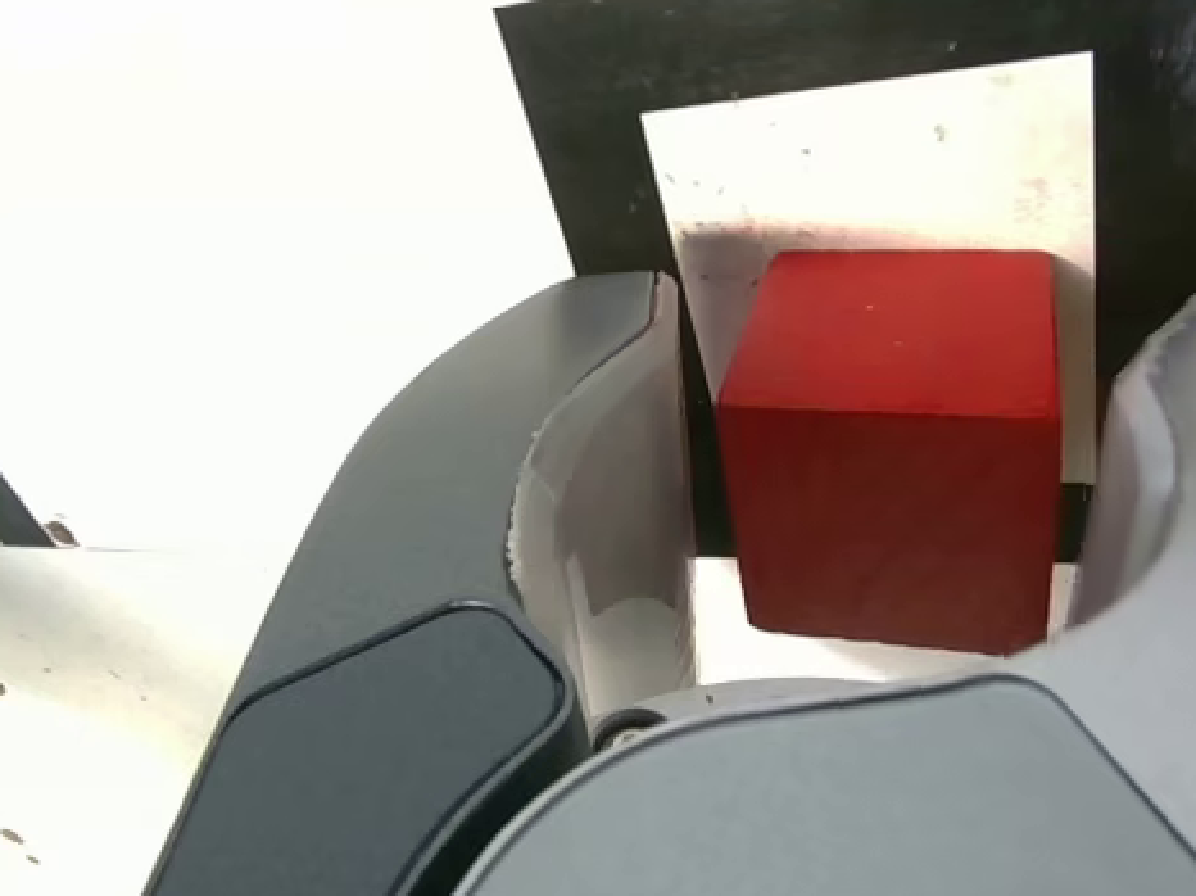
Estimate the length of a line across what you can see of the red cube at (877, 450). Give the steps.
True size: about 3.8 cm
Edge pixels: (722, 450), (1061, 450)
Size in the image = 1061 - 722 = 339 px
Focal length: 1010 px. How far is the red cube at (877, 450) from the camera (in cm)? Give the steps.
Distance = focal length * true size / size in the image = 1010 * 3.8 / 339 = 11.3 cm
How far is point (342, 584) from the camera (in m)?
0.08
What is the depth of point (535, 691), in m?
0.07
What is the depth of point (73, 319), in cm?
20.5
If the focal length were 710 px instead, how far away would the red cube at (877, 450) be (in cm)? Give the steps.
Distance = focal length * true size / size in the image = 710 * 3.8 / 339 = 8.0 cm
